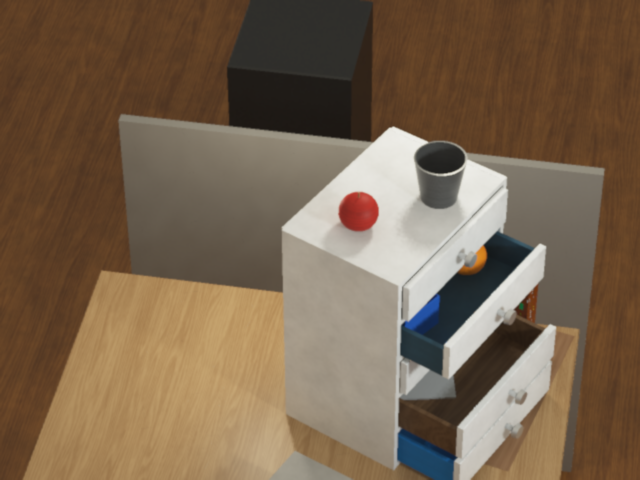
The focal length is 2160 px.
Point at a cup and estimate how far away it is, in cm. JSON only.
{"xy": [439, 173], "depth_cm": 360.9}
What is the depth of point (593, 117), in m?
5.476
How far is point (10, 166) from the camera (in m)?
5.345
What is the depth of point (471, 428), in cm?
360.8
